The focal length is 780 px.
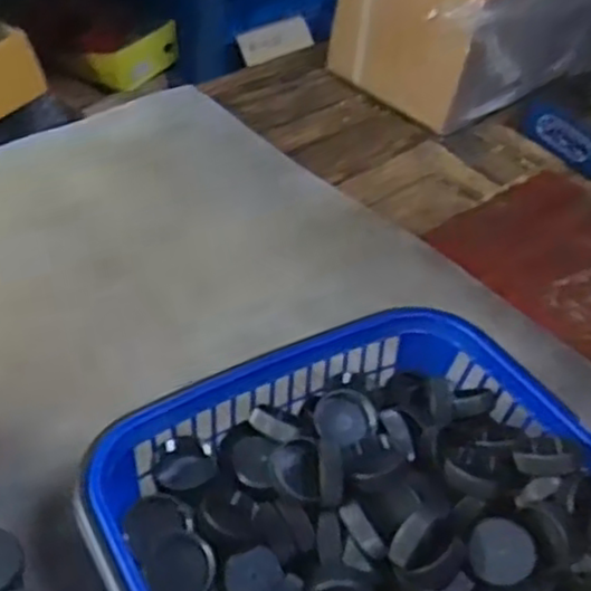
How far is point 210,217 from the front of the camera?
2.105 ft

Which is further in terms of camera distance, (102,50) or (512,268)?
(102,50)

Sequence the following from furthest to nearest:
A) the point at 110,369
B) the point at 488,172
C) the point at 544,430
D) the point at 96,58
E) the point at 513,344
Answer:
the point at 96,58 → the point at 488,172 → the point at 513,344 → the point at 110,369 → the point at 544,430

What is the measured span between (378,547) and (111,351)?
24.5cm

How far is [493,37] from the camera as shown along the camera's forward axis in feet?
2.566

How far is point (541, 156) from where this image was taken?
32.49 inches

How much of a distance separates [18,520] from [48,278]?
0.206 meters

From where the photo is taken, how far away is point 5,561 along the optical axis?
0.357 m

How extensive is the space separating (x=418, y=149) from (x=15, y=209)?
402 mm

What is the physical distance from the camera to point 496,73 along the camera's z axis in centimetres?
81.6

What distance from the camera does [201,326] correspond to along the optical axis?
570 millimetres

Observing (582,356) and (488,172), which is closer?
(582,356)

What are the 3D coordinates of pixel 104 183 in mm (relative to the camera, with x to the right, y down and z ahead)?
(-164, -96, 661)

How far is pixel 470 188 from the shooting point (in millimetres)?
769

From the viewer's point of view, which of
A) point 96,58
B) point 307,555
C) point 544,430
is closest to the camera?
point 307,555

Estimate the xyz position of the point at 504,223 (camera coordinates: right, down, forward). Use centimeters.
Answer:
(18.5, -6.4, 71.8)

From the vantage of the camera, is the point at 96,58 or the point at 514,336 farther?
the point at 96,58

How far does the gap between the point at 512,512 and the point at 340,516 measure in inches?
3.56

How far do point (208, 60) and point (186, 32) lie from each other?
7.7 centimetres

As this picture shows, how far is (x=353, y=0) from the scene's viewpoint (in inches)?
32.76

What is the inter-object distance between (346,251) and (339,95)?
286mm

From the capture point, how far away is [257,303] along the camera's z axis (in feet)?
1.936

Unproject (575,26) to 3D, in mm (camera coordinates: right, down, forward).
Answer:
(306, -295, 896)
